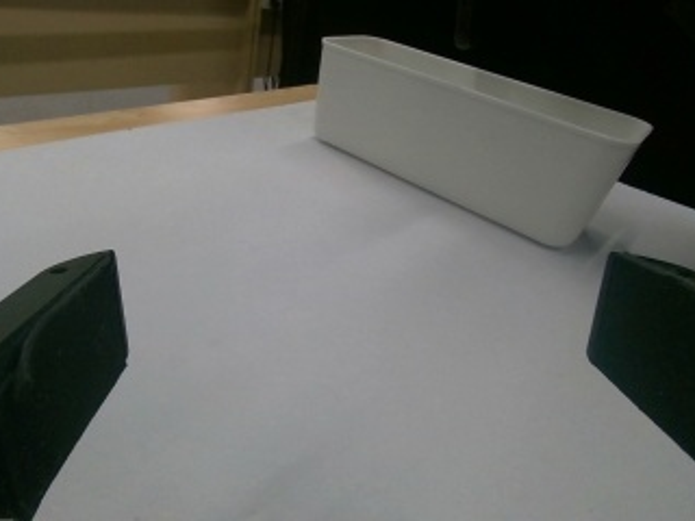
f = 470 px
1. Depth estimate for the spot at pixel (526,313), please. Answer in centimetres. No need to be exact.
31 cm or so.
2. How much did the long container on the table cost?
Can't tell from the photo.
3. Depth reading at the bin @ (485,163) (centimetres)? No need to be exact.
The camera is 38 cm from the bin @ (485,163).
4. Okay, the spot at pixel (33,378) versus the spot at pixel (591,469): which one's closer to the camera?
That's the spot at pixel (33,378).
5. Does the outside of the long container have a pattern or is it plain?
It's plain.
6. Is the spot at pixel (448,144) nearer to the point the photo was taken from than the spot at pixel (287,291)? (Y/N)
N
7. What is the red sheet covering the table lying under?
The sheet covering the table isn't red; it's white, and a long container sits on it.
